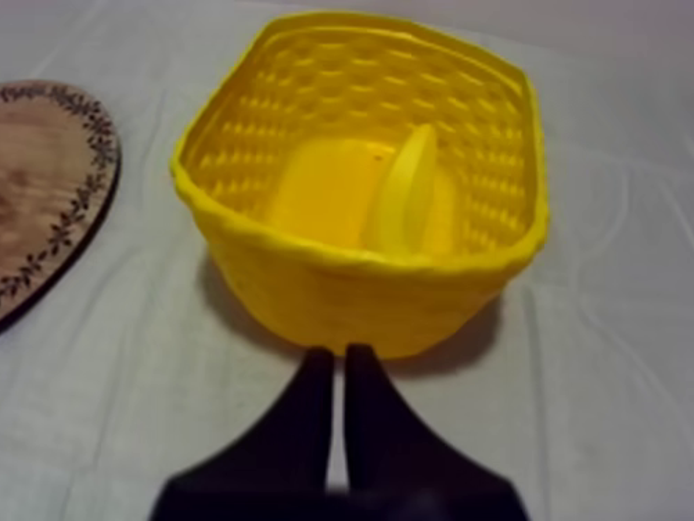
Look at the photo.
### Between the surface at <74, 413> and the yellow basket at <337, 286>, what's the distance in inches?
6.5

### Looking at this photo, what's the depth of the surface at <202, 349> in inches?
11.5

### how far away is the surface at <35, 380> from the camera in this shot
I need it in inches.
10.4

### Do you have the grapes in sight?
nope

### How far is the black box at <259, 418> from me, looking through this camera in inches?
not in the image

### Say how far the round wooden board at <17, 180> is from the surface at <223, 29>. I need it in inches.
11.0

